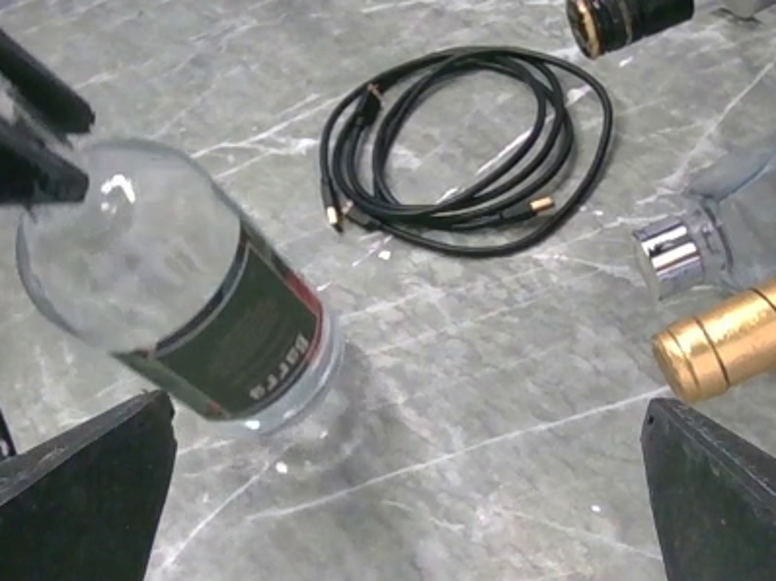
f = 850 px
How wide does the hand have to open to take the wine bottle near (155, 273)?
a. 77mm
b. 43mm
a. 77mm
